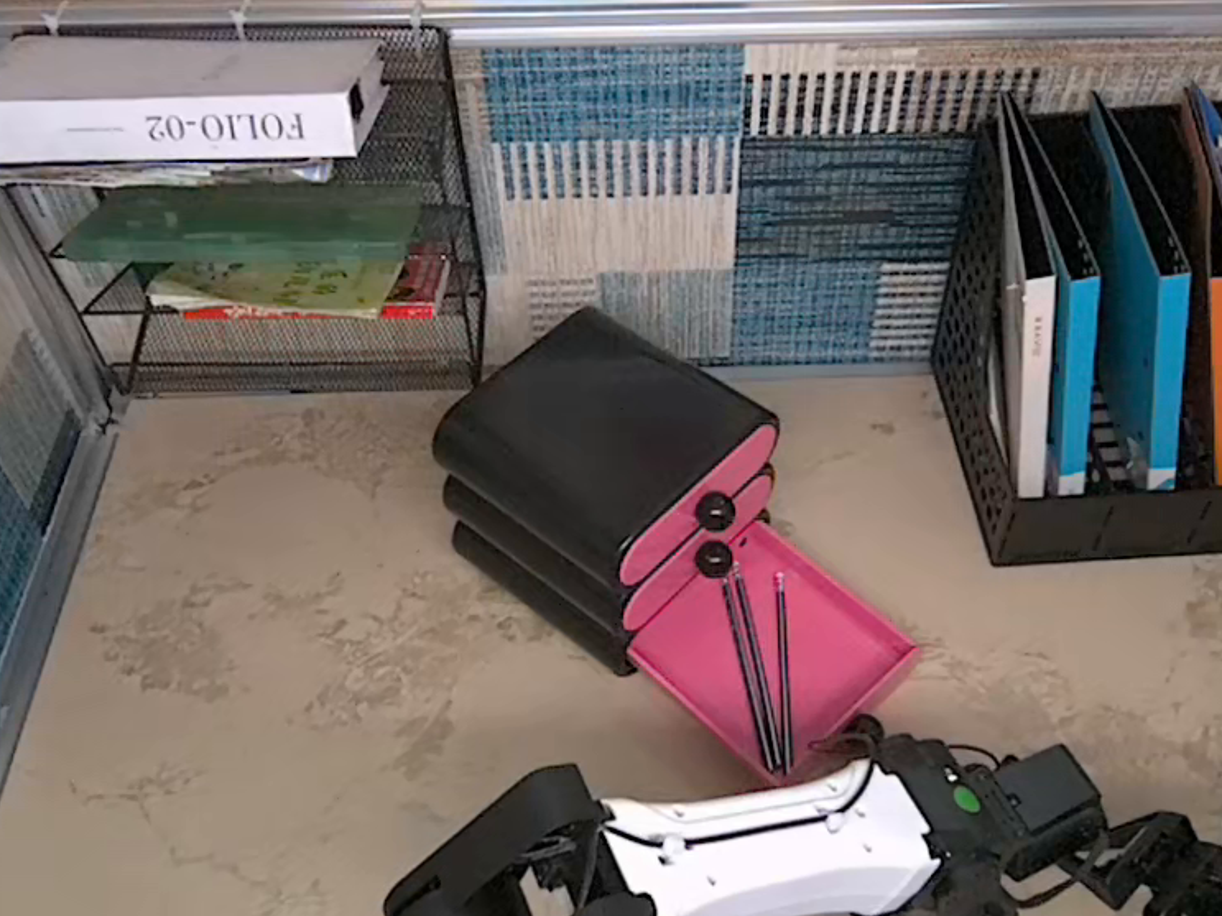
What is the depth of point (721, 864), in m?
0.55
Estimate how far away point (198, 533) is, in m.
1.13
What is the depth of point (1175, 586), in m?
1.06
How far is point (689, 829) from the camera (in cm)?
55.7
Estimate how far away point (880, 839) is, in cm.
60.0
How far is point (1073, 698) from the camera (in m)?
1.01
